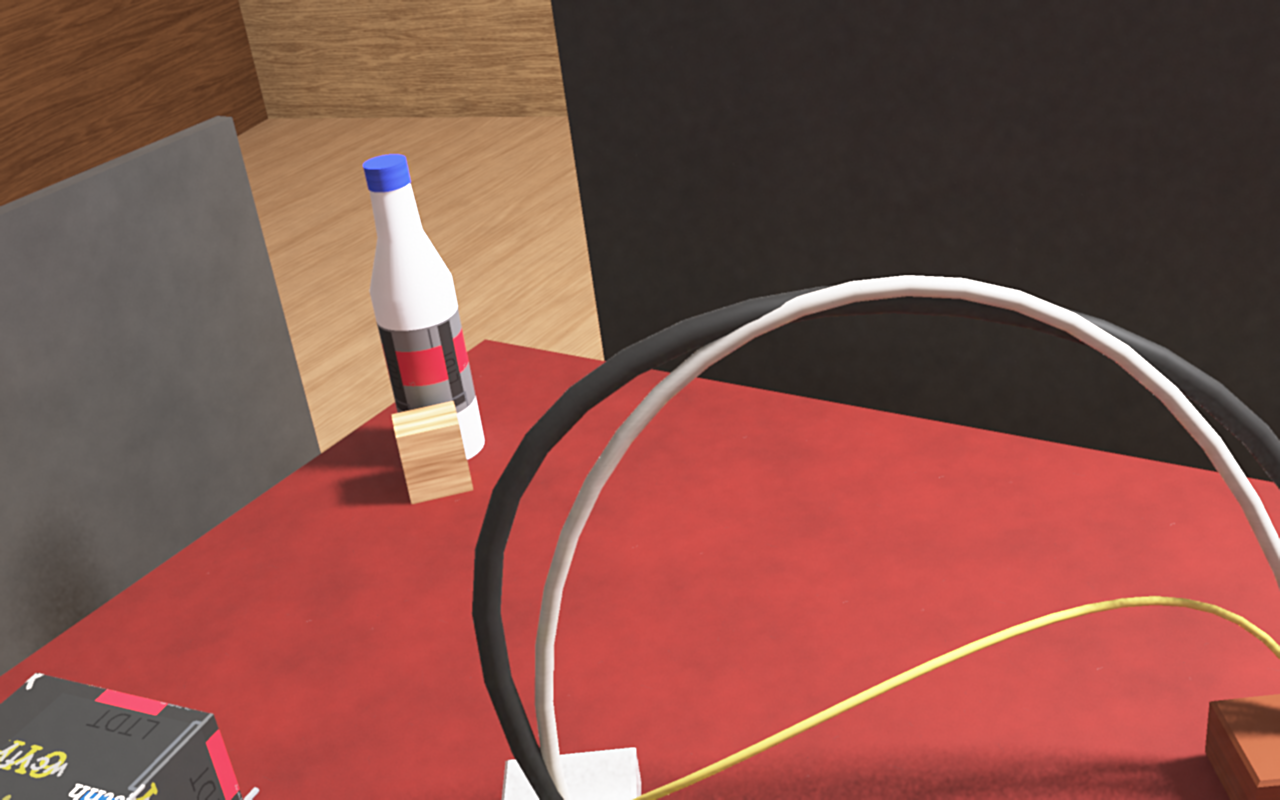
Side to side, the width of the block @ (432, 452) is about 0.045 m.
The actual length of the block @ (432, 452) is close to 0.065 m.
